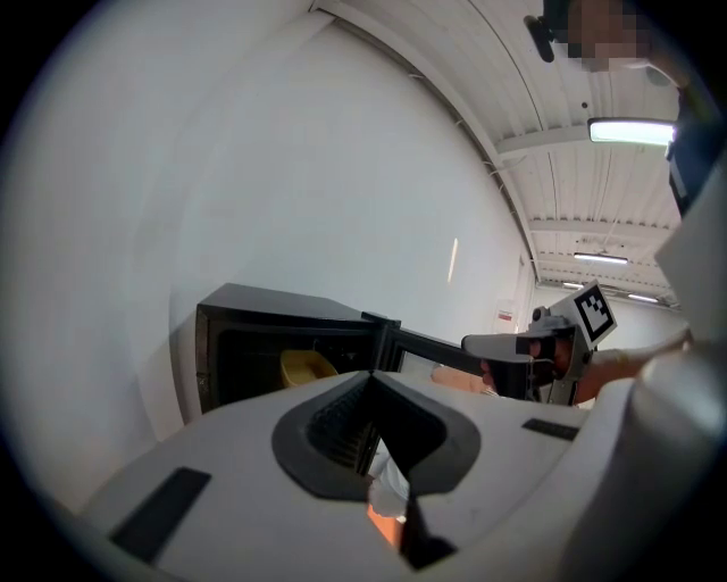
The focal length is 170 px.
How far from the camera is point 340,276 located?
0.71 m

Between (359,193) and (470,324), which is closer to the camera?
(359,193)

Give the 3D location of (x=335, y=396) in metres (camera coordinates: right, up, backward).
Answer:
(-0.015, -0.053, -0.075)

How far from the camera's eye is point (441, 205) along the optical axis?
1.04 m

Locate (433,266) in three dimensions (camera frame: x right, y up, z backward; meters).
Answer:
(0.426, 0.143, -1.053)

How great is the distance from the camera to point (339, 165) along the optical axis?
62.8 cm

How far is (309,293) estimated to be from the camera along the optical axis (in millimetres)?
645

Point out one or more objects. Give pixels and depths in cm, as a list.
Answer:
- container (304, 365): 43.1 cm

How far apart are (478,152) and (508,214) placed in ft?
3.74

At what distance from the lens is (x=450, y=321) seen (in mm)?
1278

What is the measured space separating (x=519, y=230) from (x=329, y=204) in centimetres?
360.9

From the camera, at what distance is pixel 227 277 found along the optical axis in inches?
18.34

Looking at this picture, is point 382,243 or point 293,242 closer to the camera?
point 293,242

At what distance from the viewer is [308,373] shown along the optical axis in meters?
0.41

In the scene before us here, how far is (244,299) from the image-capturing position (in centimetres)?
30.0

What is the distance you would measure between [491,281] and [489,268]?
0.19 metres

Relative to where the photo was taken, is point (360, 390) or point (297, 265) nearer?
point (360, 390)

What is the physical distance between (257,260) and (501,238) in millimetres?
2545
